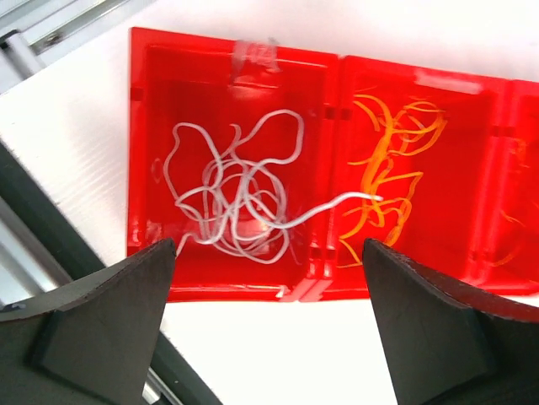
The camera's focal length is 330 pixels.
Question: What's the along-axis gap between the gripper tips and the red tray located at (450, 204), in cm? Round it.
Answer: 8

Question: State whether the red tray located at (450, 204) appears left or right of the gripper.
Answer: right

